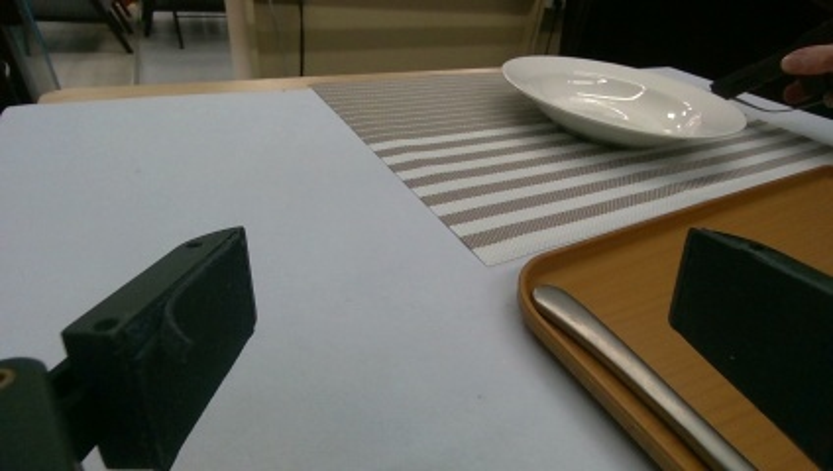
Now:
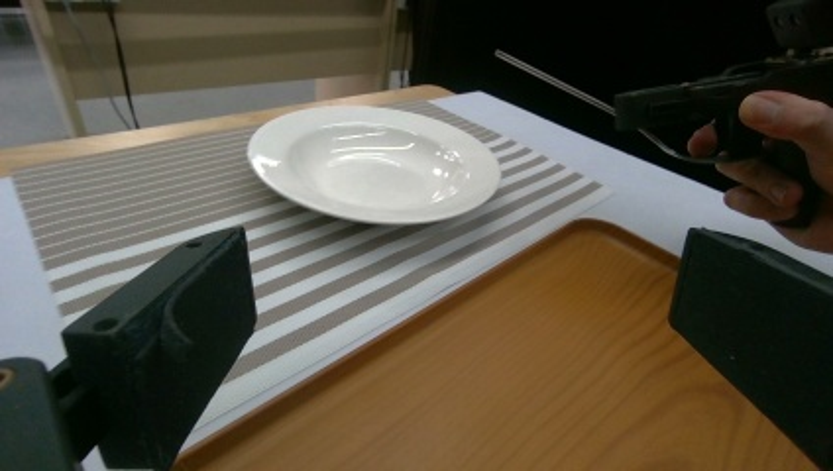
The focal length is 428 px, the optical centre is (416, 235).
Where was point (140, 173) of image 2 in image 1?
[402, 95]
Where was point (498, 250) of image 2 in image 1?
[743, 182]
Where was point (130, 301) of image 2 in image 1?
on the gripper
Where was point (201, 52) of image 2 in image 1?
[365, 41]
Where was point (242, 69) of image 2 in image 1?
[396, 60]
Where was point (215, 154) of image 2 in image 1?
[453, 89]
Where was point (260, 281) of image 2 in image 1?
[534, 173]
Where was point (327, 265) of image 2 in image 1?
[583, 171]
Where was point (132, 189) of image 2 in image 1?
[401, 104]
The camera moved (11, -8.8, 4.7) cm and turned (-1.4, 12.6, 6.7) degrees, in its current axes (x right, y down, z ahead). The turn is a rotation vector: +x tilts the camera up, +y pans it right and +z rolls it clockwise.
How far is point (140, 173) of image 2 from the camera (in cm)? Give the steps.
In image 1: (402, 95)
Lens distortion: small
Without the rotation = (402, 95) rotated by (1.4, -12.6, -6.7) degrees = (287, 86)
Parallax in x = 287 - 140 = 147 px
Pixels from centre = 287 - 416 = -129 px
Depth = (focal length · move right - pixels from centre · move ahead) / parallax = (428 · 11 - (-129) · 4.7) / 147 = (4708 - (-606.3)) / 147 = 5314.3 / 147 = 36.2 cm
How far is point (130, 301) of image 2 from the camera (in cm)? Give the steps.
In image 1: it moves with the camera, so can't triangulate
Estimated depth ≈ 6.2 cm
